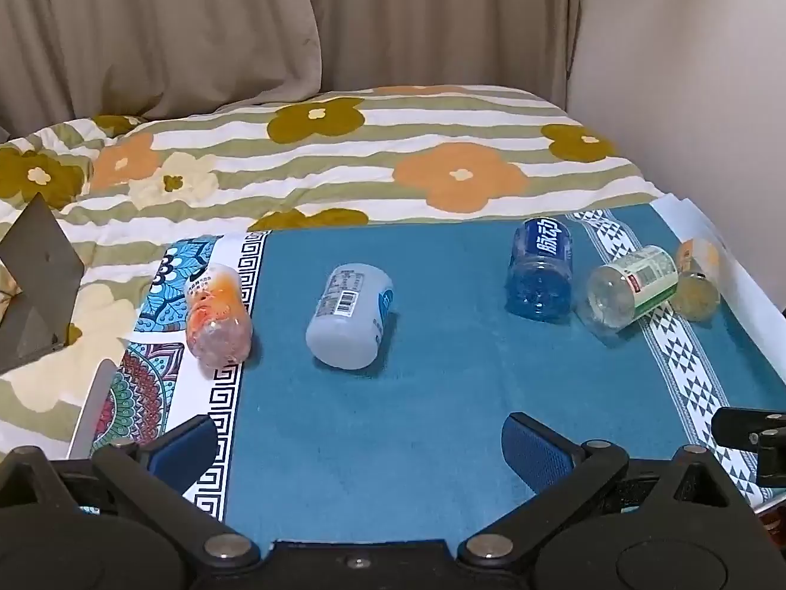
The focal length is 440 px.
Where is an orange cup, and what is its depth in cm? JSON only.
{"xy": [218, 321], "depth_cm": 35.7}
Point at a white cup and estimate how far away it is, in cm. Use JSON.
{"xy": [351, 316], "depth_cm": 34.6}
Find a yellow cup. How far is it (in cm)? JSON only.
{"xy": [697, 285], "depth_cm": 36.1}
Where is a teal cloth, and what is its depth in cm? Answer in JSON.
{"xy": [398, 410], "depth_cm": 35.3}
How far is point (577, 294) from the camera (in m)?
0.427
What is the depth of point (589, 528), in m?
0.060
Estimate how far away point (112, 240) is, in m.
0.875
